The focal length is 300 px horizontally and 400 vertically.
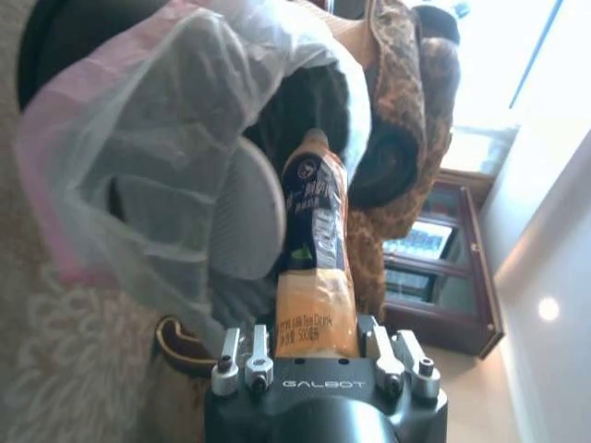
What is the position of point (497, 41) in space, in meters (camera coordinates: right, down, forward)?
(2.051, -1.428, 3.080)

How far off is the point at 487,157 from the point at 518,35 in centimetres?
102.2

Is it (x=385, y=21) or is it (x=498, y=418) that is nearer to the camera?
(x=385, y=21)

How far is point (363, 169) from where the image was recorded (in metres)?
0.939

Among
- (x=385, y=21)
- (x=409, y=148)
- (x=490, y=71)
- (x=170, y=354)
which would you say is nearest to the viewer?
(x=170, y=354)

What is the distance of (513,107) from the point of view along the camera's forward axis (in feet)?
10.896

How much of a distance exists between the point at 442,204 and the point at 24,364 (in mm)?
3916

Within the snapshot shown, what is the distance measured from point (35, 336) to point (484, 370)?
132.02 inches

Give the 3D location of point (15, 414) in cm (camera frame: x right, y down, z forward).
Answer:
(-40.9, 20.5, 43.2)

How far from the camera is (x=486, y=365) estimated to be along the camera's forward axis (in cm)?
285.3

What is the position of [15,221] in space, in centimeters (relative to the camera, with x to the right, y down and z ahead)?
(-37.8, -0.3, 39.7)

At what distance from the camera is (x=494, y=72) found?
322.7 centimetres

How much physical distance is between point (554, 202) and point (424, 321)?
136.8 cm

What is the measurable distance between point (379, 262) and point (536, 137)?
7.910 feet

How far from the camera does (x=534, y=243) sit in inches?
112.52

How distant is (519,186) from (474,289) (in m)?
0.964

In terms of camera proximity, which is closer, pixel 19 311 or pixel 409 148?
pixel 19 311

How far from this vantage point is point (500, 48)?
3.108m

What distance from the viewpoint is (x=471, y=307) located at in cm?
277.1

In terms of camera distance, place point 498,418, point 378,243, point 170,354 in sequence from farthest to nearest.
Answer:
point 498,418
point 378,243
point 170,354

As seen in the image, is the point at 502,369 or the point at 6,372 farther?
the point at 502,369

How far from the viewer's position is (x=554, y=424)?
7.830ft

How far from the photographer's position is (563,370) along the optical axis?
2390 millimetres
